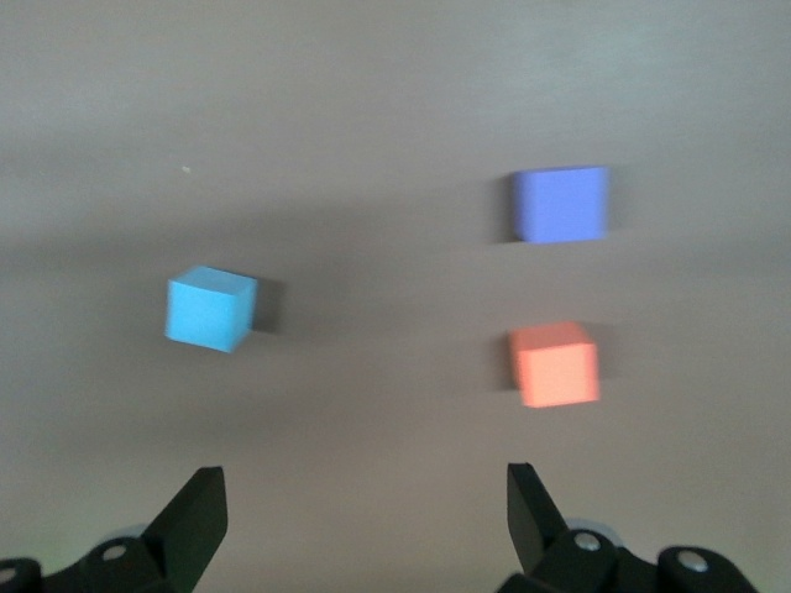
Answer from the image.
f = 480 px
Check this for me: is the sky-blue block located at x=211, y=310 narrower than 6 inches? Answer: yes
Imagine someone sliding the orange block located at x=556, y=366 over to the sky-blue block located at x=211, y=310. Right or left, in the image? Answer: left
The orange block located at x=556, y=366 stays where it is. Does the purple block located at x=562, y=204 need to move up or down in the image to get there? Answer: down
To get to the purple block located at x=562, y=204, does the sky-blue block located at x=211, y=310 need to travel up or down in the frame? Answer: up
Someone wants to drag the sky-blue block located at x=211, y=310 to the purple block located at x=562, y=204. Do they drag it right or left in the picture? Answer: right
